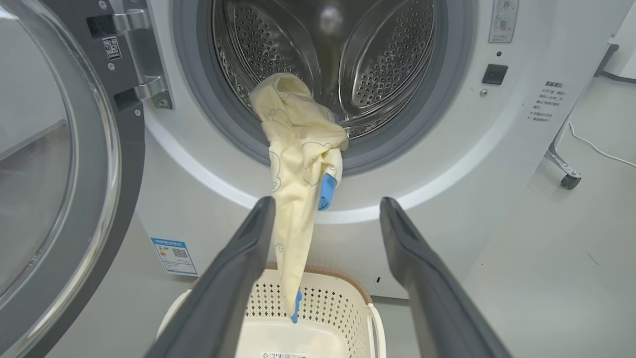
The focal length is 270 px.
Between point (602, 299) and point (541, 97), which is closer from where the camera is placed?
point (541, 97)

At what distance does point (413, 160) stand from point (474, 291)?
40.6 centimetres

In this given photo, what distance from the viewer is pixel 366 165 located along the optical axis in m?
0.379

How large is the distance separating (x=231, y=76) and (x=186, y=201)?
0.202m

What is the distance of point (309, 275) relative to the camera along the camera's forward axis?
1.534 feet

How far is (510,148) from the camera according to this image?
1.070ft

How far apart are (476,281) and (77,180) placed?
71.9 cm

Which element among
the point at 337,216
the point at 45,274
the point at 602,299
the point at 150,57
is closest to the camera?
the point at 45,274

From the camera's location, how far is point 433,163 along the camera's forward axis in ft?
1.202

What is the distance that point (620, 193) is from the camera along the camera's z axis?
0.913m

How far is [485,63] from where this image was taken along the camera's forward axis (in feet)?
0.936

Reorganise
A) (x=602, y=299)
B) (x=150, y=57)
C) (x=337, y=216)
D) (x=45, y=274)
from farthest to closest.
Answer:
1. (x=602, y=299)
2. (x=337, y=216)
3. (x=150, y=57)
4. (x=45, y=274)

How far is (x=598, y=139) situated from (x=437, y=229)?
1.448 metres

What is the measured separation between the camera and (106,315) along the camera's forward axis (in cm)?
54.1

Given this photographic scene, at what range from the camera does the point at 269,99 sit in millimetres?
414

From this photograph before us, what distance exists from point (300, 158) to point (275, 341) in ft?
1.139

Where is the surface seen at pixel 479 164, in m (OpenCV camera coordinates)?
(0.205, -0.018, 0.342)

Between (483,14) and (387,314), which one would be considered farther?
(387,314)

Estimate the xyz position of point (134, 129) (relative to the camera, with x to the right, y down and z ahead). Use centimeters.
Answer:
(-20.5, -5.5, 30.3)

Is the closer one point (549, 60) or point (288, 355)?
point (549, 60)

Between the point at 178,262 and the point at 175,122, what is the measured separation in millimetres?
303

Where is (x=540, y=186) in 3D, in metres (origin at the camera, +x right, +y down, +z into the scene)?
(0.773, 0.027, 0.916)

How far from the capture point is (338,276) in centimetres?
45.6
